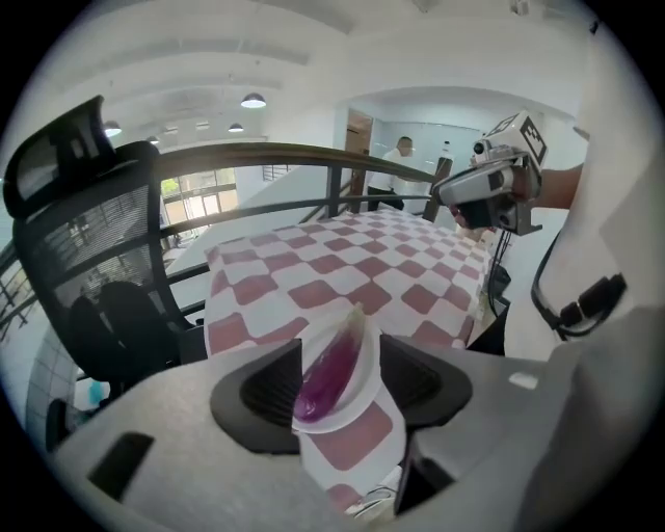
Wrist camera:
1. Find the small white plate. Give the pixel, then the depth in centimeters. (Use "skip" if it's out of view.)
(x=362, y=395), 15 cm
2. pixel (x=310, y=265) further than 17 cm from cam
Yes.
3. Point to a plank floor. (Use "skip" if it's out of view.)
skip
4. Can you tell how far pixel (x=448, y=256) is from the camera? No need to be exact. Answer in a sentence.
Along the camera's viewing axis, pixel (x=448, y=256) is 48 cm out.
